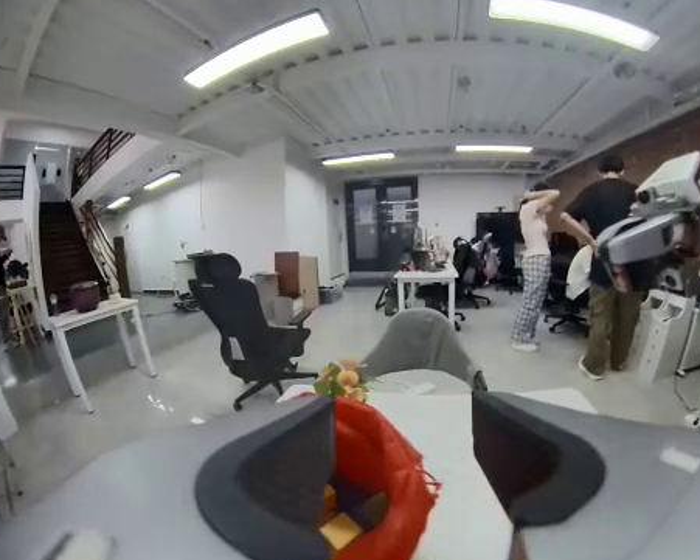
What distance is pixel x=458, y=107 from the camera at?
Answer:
2.49 m
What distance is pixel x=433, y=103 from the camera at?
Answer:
2.48 m
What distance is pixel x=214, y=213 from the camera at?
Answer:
3.97 m
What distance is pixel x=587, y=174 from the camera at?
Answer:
2.51 m
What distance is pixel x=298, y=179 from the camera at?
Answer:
3.88 m
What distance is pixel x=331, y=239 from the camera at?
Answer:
5.15 m
